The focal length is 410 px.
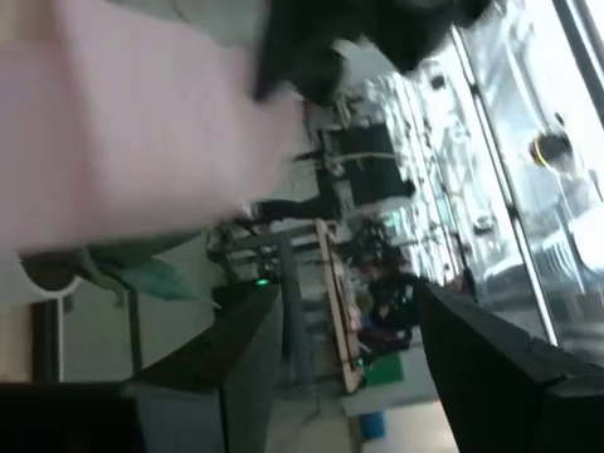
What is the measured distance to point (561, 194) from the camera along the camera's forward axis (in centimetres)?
334.8

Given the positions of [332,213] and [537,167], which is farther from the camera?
[537,167]

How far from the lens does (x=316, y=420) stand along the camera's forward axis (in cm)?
448.8

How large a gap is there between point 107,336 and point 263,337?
77.06 inches

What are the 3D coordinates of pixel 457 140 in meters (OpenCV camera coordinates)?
(1.642, -0.910, 4.253)

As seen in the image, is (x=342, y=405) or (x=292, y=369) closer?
(x=292, y=369)

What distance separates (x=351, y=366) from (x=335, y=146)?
170.5 centimetres

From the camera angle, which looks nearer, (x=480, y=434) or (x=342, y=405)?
(x=480, y=434)

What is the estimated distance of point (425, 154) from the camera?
4.279 m

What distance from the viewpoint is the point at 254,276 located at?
299.9 centimetres

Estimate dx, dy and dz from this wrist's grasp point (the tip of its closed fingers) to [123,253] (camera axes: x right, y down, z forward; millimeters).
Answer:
(-194, 9, 309)

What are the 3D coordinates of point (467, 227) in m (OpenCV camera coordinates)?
(1.633, 0.006, 3.969)

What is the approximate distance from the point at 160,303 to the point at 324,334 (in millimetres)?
1279

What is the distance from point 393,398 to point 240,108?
18.323 feet

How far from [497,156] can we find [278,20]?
4052 millimetres

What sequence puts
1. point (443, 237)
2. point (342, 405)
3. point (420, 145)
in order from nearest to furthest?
point (443, 237), point (420, 145), point (342, 405)

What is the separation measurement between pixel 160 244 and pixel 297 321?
248.3 centimetres

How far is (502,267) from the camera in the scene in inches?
150.91

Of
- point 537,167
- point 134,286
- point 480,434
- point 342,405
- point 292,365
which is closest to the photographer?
point 480,434

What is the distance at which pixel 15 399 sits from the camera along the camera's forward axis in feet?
0.118

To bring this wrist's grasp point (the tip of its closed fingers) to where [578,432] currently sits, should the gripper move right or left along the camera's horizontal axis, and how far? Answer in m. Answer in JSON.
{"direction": "right", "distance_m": 0.021}

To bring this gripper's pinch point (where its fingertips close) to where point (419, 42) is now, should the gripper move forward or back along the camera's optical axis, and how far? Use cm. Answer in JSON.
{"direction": "forward", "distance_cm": 16.0}

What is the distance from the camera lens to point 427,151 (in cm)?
427.6

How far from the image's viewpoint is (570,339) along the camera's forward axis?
3.780 meters

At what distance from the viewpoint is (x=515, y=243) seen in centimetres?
361.6

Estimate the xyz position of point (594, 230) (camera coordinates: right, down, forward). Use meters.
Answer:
(2.070, 0.031, 2.802)

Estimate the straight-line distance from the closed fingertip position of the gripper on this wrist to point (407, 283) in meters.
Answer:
3.543
